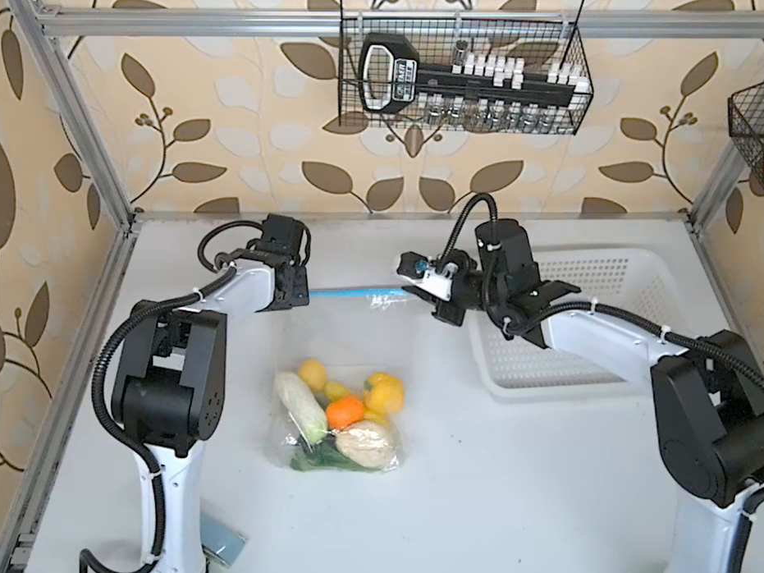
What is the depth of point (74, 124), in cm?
106.2
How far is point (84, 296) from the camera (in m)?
1.142
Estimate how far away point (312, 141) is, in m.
1.123
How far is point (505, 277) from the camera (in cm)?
75.6
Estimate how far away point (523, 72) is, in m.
0.831
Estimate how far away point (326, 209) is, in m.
1.246
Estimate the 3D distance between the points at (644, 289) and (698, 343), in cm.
51.7
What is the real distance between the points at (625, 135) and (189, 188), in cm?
84.8
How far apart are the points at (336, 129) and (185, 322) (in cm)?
60.0
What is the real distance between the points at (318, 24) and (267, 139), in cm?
26.8
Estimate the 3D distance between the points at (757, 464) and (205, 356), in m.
0.504
